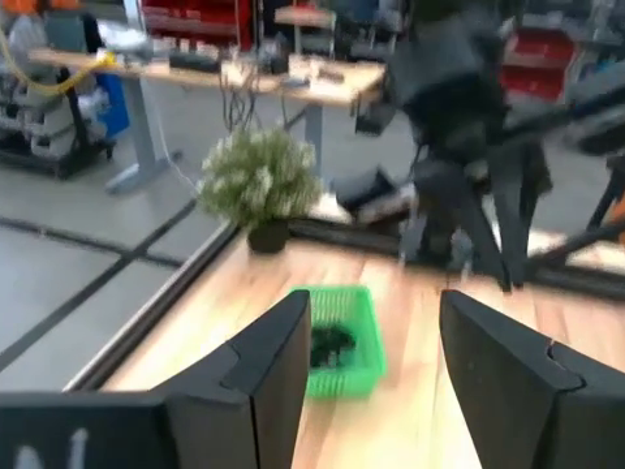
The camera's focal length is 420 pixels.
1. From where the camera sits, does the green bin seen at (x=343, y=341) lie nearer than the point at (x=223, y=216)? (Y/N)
Y
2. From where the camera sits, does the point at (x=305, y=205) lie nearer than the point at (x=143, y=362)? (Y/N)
N
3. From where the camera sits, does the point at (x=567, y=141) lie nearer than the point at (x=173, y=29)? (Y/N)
Y
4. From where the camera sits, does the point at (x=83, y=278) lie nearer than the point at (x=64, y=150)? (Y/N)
Y
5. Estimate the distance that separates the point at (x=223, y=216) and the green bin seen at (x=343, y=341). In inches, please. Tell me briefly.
Best guess: 10.4 inches.
